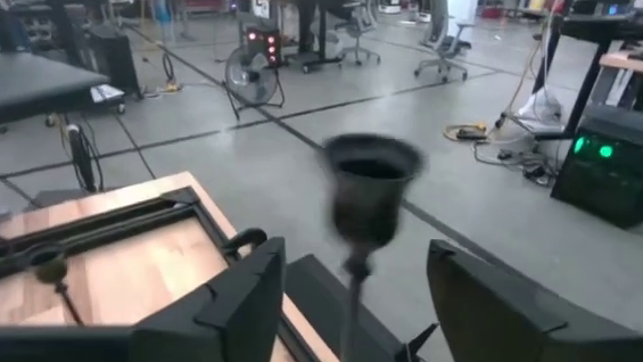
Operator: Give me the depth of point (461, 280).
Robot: 0.08 m or so.
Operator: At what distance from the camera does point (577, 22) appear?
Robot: That's 2.52 m.
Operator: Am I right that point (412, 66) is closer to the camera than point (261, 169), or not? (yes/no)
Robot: no
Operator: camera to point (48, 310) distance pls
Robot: Estimated at 0.51 m.
